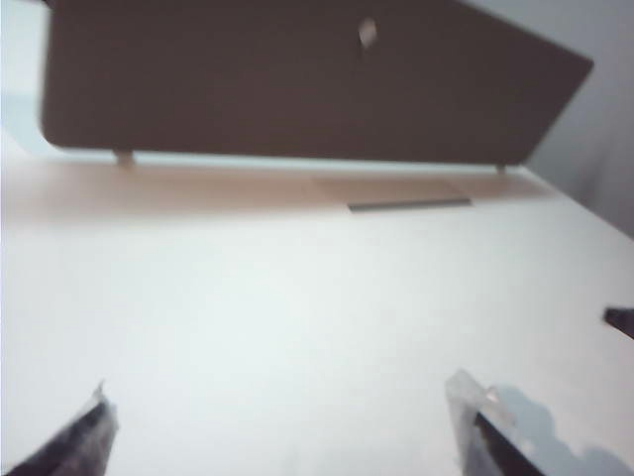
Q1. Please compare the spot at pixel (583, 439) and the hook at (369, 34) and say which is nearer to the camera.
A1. the spot at pixel (583, 439)

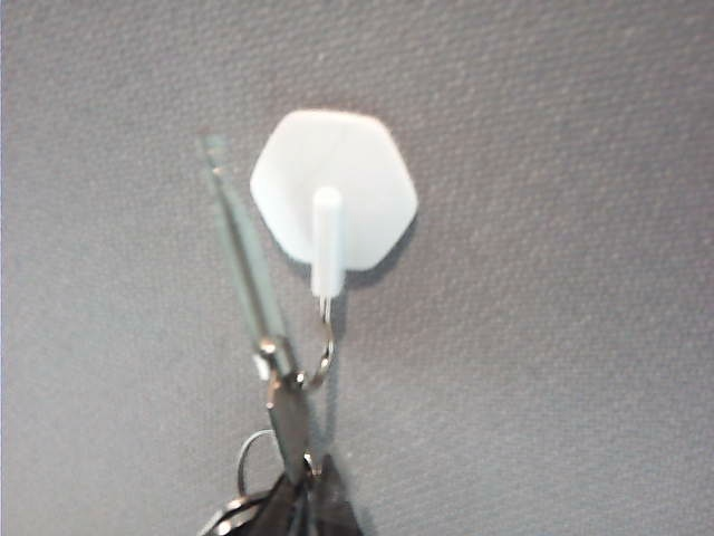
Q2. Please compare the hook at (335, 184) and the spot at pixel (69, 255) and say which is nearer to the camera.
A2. the hook at (335, 184)

